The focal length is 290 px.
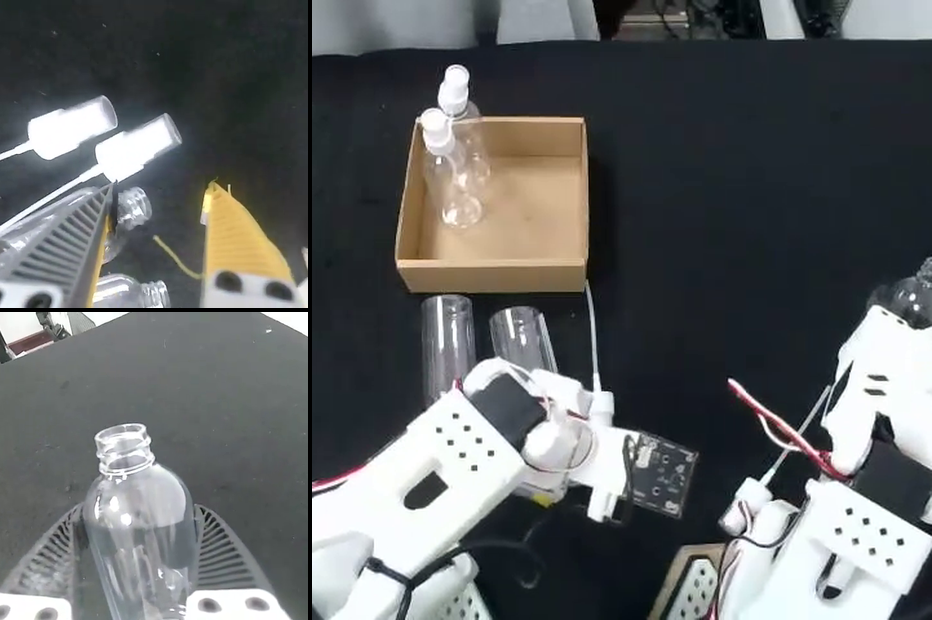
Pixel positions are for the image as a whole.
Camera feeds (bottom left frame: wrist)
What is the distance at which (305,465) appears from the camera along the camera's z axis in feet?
0.869

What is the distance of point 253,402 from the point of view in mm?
304

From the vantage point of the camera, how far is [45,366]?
359 mm

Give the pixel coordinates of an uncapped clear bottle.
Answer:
(138, 517)

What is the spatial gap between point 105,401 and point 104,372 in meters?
0.044

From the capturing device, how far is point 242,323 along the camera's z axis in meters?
0.365

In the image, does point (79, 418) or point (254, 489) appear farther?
point (79, 418)

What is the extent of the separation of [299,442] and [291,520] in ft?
0.255

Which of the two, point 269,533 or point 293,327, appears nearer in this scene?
point 269,533

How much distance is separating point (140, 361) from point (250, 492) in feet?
0.658

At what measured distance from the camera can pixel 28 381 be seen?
34.9 centimetres

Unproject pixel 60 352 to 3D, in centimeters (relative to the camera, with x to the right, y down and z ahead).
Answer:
(-12.1, -14.5, 37.0)

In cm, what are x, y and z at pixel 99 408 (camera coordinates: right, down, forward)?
(-6.0, -6.3, 31.8)

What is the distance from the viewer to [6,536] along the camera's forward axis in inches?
10.05

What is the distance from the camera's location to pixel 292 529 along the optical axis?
9.41 inches

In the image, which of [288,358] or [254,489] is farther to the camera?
[288,358]

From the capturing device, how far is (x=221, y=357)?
34.0 centimetres

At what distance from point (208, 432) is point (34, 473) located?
17.6 cm
